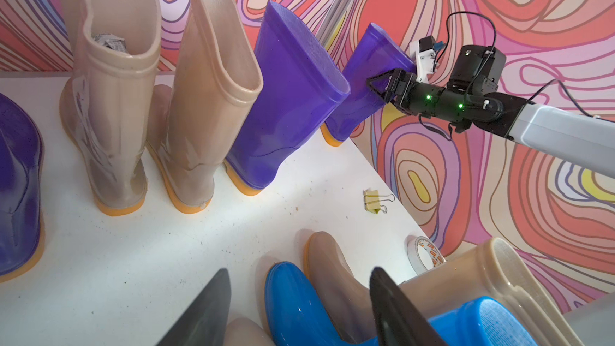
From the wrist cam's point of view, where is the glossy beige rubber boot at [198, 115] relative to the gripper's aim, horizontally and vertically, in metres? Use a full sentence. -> The sideways and vertical offset from the gripper's axis to the glossy beige rubber boot at [198, 115] is 0.101 m left and 0.009 m up.
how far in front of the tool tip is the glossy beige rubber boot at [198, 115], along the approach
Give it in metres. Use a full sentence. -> Along the tool axis, the glossy beige rubber boot at [198, 115] sits beyond the tool tip by 0.162 m.
